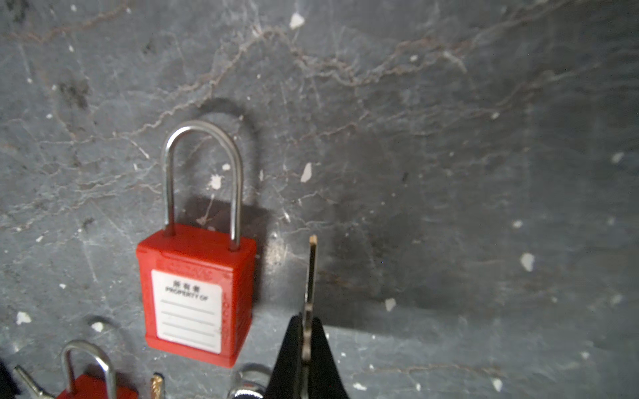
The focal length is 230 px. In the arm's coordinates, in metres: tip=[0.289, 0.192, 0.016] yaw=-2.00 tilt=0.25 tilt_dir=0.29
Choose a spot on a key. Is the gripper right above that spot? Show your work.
Key: pixel (312, 273)
Going straight down, the gripper lands at: (306, 313)
Offset right in the picture ~ 0.003 m
Offset up in the picture ~ 0.021 m
Picture right, in the arm's axes = (cos(yaw), sin(yaw)) = (cos(-2.00), sin(-2.00)) = (-0.416, -0.909)
Picture up, in the arm's axes = (-sin(yaw), cos(yaw)) = (0.909, -0.416)
Move = offset right * picture right + offset up * picture up = 0.003 * (-0.416, -0.909) + 0.021 * (0.909, -0.416) = (0.018, -0.011) m
New position = tip + move = (0.289, 0.192) + (0.018, -0.011) = (0.307, 0.181) m
Distance to move = sqrt(0.018**2 + (-0.011)**2) = 0.021 m
Lined up (within 0.02 m)? 0.021 >= 0.02, so no
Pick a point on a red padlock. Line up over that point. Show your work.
Red padlock: pixel (197, 297)
Going straight down, the gripper lands at: (306, 313)
Offset right in the picture ~ -0.037 m
Offset up in the picture ~ 0.019 m
Picture right, in the arm's axes = (cos(yaw), sin(yaw)) = (cos(-2.00), sin(-2.00)) = (-0.416, -0.909)
Picture up, in the arm's axes = (-sin(yaw), cos(yaw)) = (0.909, -0.416)
Move = offset right * picture right + offset up * picture up = -0.037 * (-0.416, -0.909) + 0.019 * (0.909, -0.416) = (0.033, 0.026) m
New position = tip + move = (0.289, 0.192) + (0.033, 0.026) = (0.322, 0.218) m
Distance to move = sqrt(0.033**2 + 0.026**2) = 0.042 m
Lined up already (within 0.02 m)? 0.042 >= 0.02, so no
